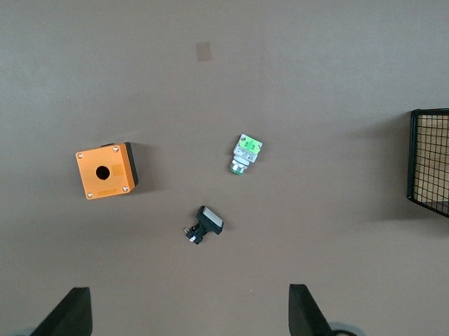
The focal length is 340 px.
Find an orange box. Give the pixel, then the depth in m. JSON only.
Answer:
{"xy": [107, 171], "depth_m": 0.523}

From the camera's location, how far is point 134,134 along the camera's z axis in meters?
0.570

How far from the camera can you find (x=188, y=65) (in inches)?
21.79

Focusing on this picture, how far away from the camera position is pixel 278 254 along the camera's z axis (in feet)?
2.011

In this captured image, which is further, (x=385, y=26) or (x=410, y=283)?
(x=410, y=283)

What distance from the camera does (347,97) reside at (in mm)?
569

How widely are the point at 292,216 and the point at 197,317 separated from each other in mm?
263

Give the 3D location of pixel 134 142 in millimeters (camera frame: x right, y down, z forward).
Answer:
(-155, -45, 572)

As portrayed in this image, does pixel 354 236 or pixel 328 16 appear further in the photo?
pixel 354 236

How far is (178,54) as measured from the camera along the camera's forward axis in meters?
0.550

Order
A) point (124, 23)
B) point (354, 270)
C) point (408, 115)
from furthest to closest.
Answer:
1. point (354, 270)
2. point (408, 115)
3. point (124, 23)

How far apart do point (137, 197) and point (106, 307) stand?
0.742ft

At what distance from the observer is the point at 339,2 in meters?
0.544

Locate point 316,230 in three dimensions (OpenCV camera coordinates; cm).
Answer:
(16.4, 11.2, 60.7)

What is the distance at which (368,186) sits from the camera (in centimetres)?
59.6

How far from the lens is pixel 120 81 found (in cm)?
55.5

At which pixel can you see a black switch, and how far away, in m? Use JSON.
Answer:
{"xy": [205, 224], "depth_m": 0.572}

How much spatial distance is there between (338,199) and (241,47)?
0.310 metres

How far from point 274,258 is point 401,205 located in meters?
0.245
